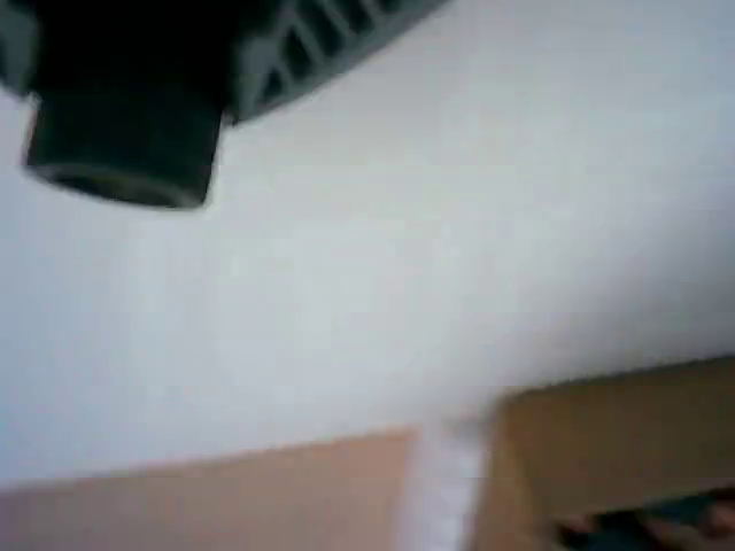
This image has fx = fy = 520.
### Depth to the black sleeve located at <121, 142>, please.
Around 7 cm.

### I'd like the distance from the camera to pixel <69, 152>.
Around 7 cm.

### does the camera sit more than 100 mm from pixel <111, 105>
No.

